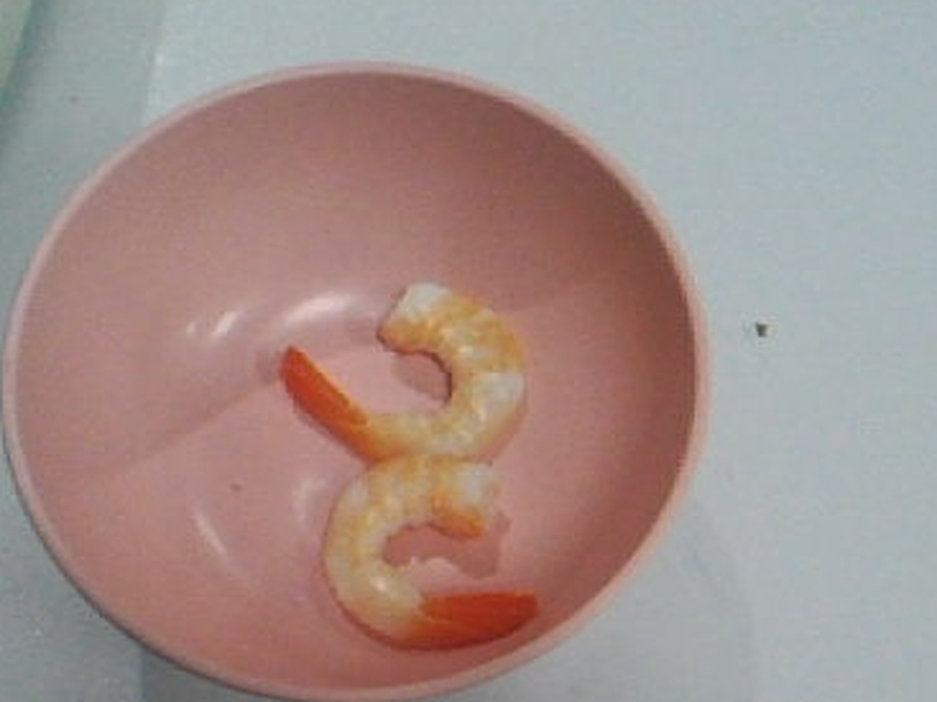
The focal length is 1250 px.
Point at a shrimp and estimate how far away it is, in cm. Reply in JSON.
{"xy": [407, 491], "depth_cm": 27.5}
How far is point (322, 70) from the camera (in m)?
0.262
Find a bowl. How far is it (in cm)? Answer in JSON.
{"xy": [264, 218], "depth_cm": 28.1}
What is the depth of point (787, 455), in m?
0.293
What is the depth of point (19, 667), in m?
0.283
